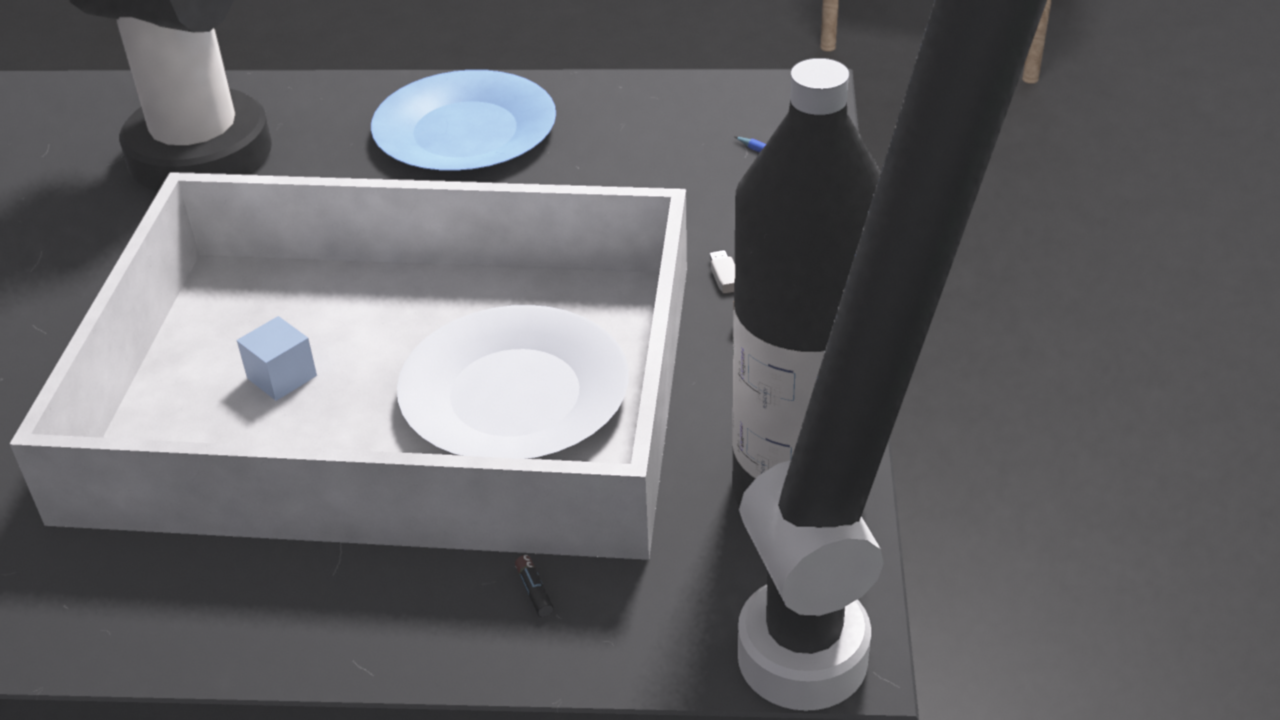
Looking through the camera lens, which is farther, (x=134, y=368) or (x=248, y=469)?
(x=134, y=368)

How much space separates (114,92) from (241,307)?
1.236ft

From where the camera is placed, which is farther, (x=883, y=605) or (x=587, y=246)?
(x=587, y=246)

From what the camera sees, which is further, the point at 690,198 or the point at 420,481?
the point at 690,198

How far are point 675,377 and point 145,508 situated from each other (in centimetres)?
37.1

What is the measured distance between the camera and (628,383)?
1076 mm

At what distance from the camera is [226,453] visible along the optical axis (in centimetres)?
93.2

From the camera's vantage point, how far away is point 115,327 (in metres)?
1.06

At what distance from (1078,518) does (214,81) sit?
1224mm

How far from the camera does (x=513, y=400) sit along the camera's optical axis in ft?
3.48

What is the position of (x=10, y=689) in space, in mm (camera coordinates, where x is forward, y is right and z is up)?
(895, -373, -195)

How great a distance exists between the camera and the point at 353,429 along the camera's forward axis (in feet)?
3.44

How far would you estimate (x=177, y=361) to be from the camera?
1110 mm

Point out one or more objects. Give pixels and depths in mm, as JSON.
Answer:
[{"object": "USB stick", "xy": [723, 271], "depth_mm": 1157}]

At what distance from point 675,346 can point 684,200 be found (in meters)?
0.11

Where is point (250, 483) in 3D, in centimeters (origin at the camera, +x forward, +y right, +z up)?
(94.6, -24.4, -7.7)

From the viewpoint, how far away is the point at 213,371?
3.610 feet

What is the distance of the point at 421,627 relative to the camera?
0.92 meters
